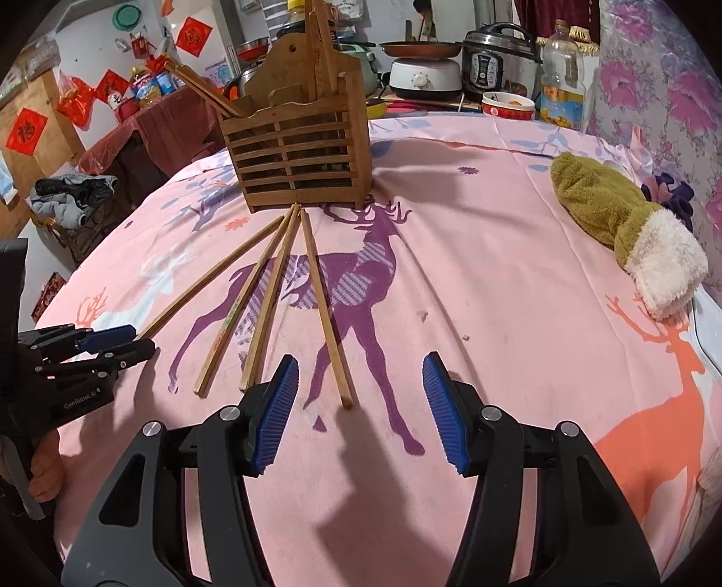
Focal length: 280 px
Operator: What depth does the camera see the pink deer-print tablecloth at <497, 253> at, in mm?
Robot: 195mm.
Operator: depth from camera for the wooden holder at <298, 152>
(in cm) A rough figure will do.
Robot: 25cm.
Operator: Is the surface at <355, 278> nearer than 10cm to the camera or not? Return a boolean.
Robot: False
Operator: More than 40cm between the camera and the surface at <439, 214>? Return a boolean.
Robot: False
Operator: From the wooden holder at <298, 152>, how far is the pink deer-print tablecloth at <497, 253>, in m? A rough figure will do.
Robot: 0.20m.
